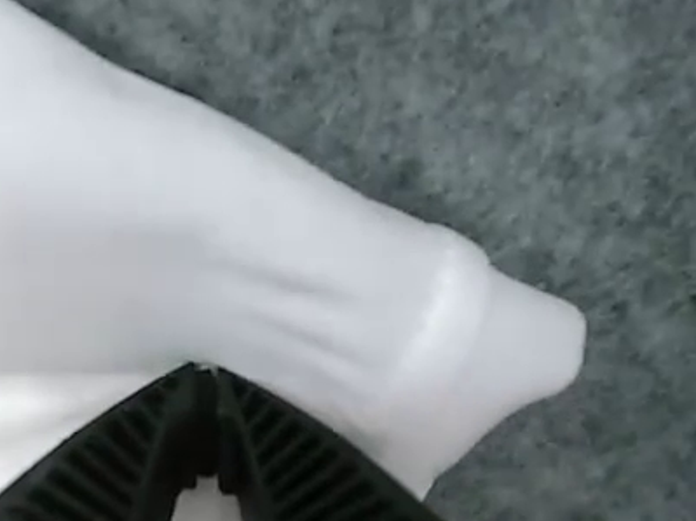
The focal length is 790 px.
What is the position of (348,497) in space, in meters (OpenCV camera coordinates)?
(0.000, 0.029, 0.097)

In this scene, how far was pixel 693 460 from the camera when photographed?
0.137 m

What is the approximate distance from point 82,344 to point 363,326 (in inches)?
1.58

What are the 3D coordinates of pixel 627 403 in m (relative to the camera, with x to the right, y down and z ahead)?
(0.044, 0.023, 0.131)

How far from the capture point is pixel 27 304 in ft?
0.344

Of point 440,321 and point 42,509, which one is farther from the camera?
point 440,321

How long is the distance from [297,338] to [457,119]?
38mm

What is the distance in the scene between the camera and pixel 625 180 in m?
0.119

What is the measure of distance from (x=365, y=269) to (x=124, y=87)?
0.040 meters

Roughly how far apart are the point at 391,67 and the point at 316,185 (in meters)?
0.018

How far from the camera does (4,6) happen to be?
0.309ft

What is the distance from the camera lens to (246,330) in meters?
0.113

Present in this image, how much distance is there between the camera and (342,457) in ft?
0.340

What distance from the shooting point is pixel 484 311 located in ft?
0.377

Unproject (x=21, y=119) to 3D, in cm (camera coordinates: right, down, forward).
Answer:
(-4.1, -1.8, 9.6)

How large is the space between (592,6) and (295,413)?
0.068 m

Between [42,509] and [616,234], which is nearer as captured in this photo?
[42,509]

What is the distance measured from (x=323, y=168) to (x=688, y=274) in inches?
2.30

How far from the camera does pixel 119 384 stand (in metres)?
0.113

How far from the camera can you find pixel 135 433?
105 millimetres
